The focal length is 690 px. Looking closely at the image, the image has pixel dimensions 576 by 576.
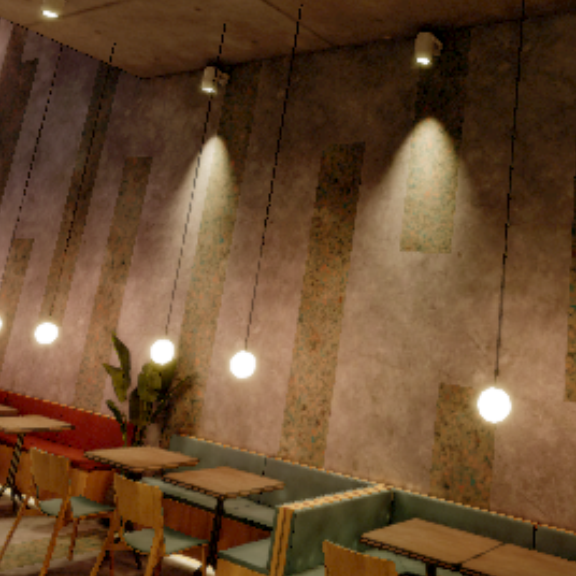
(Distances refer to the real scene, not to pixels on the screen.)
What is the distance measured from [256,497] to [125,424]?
156cm

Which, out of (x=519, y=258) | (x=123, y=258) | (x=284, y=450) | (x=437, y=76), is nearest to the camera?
(x=519, y=258)

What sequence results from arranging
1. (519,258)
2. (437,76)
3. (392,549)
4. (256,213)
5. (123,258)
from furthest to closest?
(123,258)
(256,213)
(437,76)
(519,258)
(392,549)

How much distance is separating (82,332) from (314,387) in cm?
339

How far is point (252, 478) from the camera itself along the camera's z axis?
5.67 metres

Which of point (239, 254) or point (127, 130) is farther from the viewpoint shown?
point (127, 130)

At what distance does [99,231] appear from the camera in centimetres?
860

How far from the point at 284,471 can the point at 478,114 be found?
338 cm

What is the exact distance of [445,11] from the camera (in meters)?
5.35

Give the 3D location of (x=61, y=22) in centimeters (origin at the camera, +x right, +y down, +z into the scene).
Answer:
(-226, -273, 711)

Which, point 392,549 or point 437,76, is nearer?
point 392,549

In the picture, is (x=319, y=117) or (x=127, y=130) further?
(x=127, y=130)

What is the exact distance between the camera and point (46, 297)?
9069 mm

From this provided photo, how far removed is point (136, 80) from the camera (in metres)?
8.64

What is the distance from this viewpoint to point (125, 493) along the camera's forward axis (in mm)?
4987

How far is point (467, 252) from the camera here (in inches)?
211

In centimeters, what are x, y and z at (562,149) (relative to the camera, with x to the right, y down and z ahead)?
(210, -105, 490)

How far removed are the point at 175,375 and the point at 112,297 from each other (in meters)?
1.40

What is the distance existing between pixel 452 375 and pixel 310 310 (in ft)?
5.01

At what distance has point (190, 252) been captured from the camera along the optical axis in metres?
7.52

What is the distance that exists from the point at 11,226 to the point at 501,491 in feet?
24.3

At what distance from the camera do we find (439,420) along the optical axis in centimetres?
539

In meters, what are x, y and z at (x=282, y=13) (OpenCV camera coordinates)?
(-0.05, -2.48, 5.97)
